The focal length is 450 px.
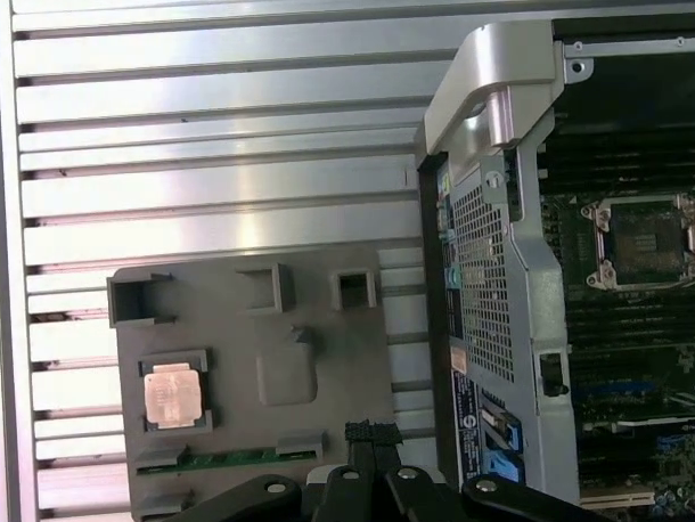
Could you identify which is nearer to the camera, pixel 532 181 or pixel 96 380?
pixel 532 181

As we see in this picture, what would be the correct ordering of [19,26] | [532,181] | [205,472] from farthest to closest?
[19,26]
[205,472]
[532,181]

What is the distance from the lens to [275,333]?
36.5 cm

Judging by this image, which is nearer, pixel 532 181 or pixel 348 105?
pixel 532 181

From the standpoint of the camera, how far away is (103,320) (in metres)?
0.367

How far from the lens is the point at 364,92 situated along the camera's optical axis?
38.4cm

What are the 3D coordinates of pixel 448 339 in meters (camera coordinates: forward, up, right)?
(0.357, -0.062, 0.080)

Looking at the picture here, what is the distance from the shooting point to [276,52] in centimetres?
38.4

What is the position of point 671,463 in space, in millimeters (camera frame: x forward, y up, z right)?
(355, -162, 260)

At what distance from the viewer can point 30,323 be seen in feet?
1.209

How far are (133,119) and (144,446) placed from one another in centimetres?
26.9

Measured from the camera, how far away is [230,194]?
376 millimetres

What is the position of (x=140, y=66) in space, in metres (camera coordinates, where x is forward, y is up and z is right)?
(0.380, 0.164, -0.175)

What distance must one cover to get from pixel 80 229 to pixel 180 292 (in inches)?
3.97

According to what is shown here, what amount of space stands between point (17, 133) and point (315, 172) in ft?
0.827

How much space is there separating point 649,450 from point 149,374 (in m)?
0.400

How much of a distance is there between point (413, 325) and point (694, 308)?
0.746 ft

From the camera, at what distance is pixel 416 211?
0.380m

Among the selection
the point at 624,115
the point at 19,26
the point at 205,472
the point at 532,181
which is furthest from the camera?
the point at 19,26

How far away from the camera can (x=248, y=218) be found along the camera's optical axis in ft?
1.232

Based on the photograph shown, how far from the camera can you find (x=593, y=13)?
1.289 ft

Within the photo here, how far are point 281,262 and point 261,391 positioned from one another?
157 mm

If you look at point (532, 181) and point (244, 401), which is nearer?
point (532, 181)
